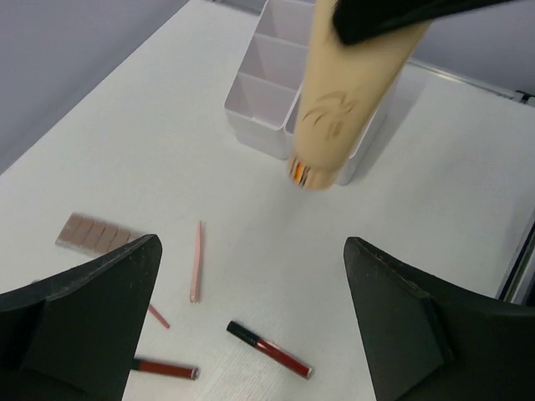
(1) Taking the pink brush at 196,279 as the fixed target, in which direction, right or left, must the beige tube at 348,79 travel within the frame?
Solution: left
(2) relative to the pink brush at 196,279, is the beige tube at 348,79 down or up in the photo
Solution: up
(3) If the robot picked up the beige tube at 348,79 and carried it to the pink brush at 196,279, would that object end up farther from the camera or closer to it than where it started?
Solution: farther
